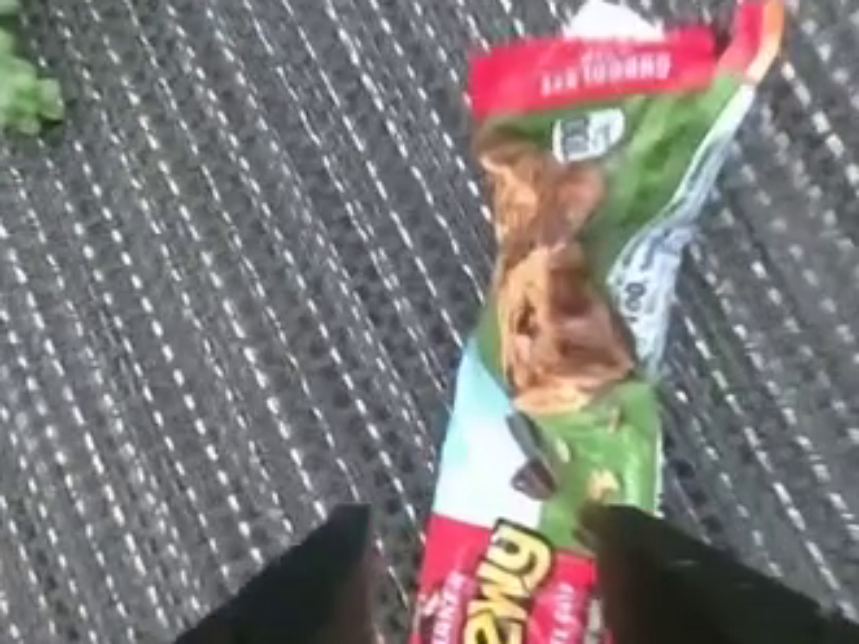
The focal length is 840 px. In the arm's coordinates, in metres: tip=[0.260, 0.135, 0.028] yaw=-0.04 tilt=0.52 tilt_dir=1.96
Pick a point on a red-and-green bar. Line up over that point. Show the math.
Red-and-green bar: at (541, 416)
Spot straight below the gripper: (500, 531)
Error right in the image ≈ 0.005 m
Error up in the image ≈ 0.015 m
Image right, in the arm's axes = (cos(yaw), sin(yaw)) = (cos(-0.04), sin(-0.04)) = (0.999, -0.040)
Image up, in the arm's axes = (-sin(yaw), cos(yaw)) = (0.040, 0.999)
Move = error right * image right + error up * image up = 0.005 * (0.999, -0.040) + 0.015 * (0.040, 0.999) = (0.006, 0.015) m
New position = tip + move = (0.260, 0.135) + (0.006, 0.015) = (0.266, 0.150) m
Distance to move = sqrt(0.006^2 + 0.015^2) = 0.016 m
Lined up already (within 0.02 m)? 0.016 < 0.02, so yes
